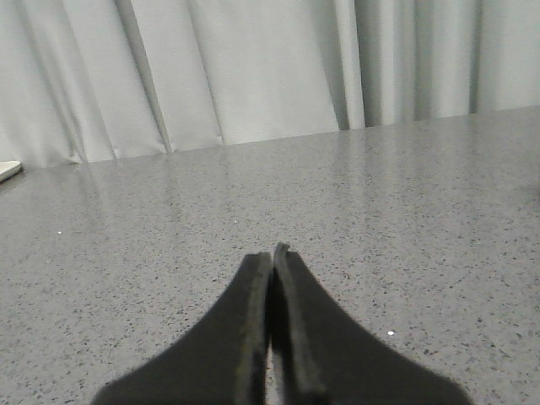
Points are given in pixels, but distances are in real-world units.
From the point at (x=186, y=234) to the point at (x=484, y=68) it is fifty-nine centimetres.
The straight-line distance between the point at (x=429, y=237) and the point at (x=222, y=238) is seventeen centimetres.
From where the picture was taken, the point at (x=429, y=237) is about thirty-three centimetres away.
The straight-line distance between the point at (x=281, y=304) and the point at (x=520, y=46) is seventy-three centimetres.
The point at (x=520, y=46) has a depth from the camera of sixty-six centimetres.
Of the point at (x=484, y=68) and the point at (x=281, y=304), the lower depth value goes to the point at (x=281, y=304).
The z-distance from the camera to the point at (x=222, y=238) is thirty-seven centimetres.
